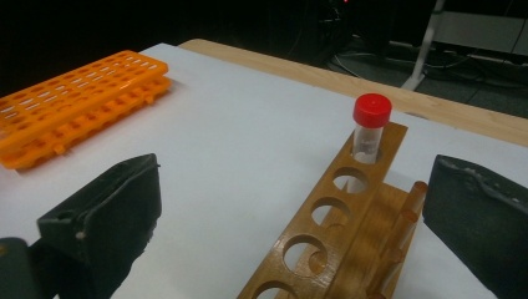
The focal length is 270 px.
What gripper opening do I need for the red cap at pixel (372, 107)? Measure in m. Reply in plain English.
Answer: Roughly 0.019 m.
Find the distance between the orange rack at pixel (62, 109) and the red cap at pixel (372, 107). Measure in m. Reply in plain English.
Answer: approx 0.377 m
